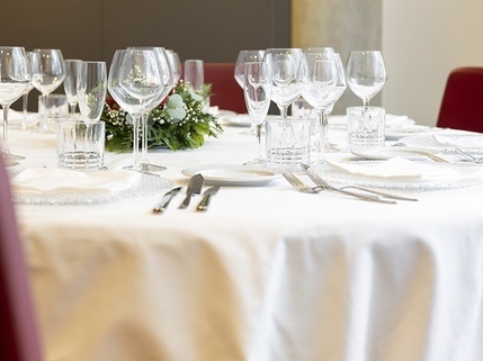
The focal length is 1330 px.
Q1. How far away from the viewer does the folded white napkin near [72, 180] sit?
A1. 2.24 m, roughly.

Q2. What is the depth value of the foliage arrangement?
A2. The depth is 2.95 m.

